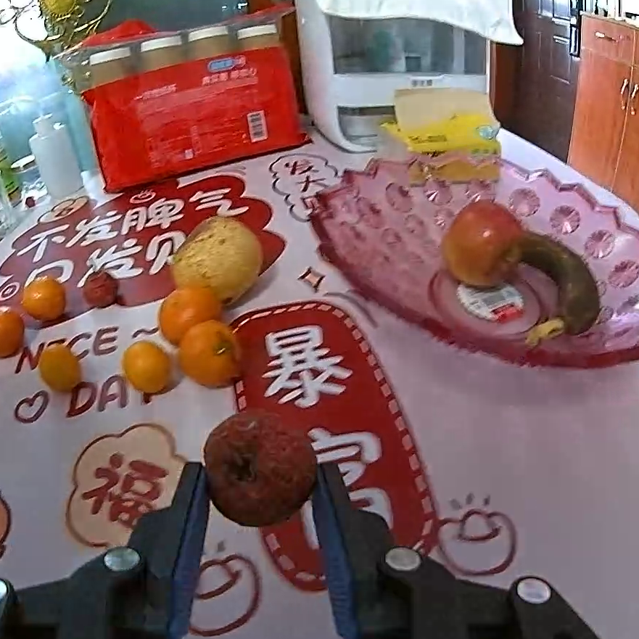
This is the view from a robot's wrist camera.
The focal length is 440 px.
Which way in the image would the small wrinkled red fruit near (260, 466) need to slide to cover the apple, right or left?
(A) right (B) left
(A) right
Which of the small wrinkled red fruit near (260, 466) or the apple would throw a shadow covering more area if both stood equally far from a single light?
(A) the small wrinkled red fruit (B) the apple
(B) the apple
Drawing a vertical divider line midway between the small wrinkled red fruit near (260, 466) and the apple, which side of it is the small wrinkled red fruit near (260, 466) on, left or right?
(A) left (B) right
(A) left
Which one is the better candidate to cover up the other by being placed over it, the apple or the small wrinkled red fruit near (260, 466)?
(A) the apple (B) the small wrinkled red fruit
(A) the apple
If pixels are streamed from the bottom row upward, does the apple arrive before the small wrinkled red fruit near (260, 466)?
(A) no (B) yes
(A) no
When a scanner sweeps this picture from top to bottom, does it reach the small wrinkled red fruit near (260, 466) later than the apple?
(A) no (B) yes
(B) yes
